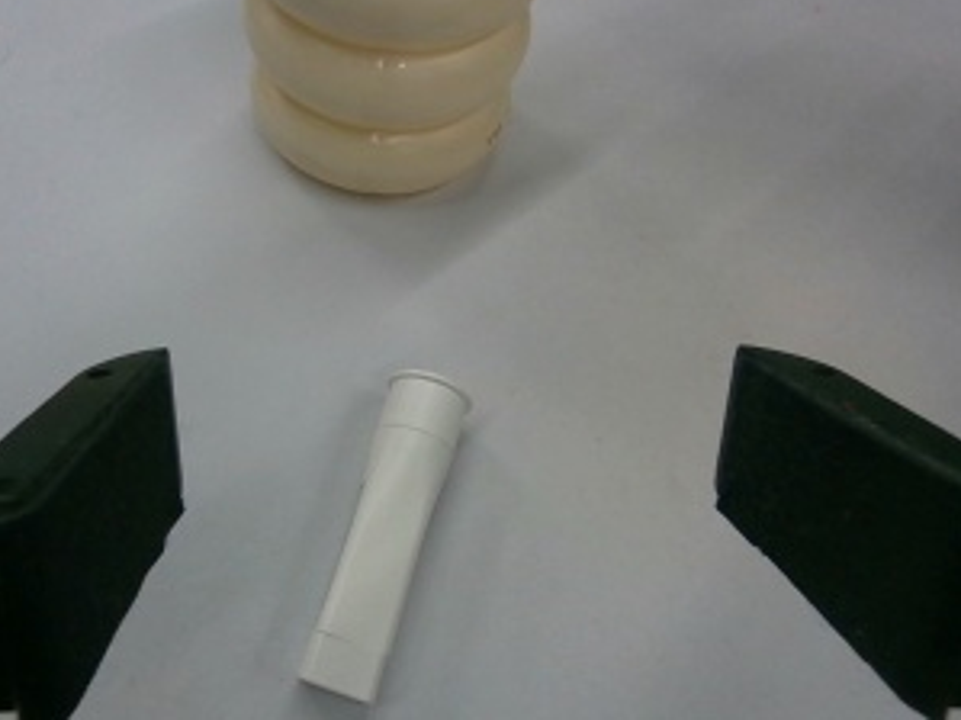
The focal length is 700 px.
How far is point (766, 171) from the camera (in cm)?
30.9
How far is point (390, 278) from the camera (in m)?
0.259
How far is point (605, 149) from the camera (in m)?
0.307
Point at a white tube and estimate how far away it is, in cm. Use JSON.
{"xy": [390, 531], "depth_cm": 19.0}
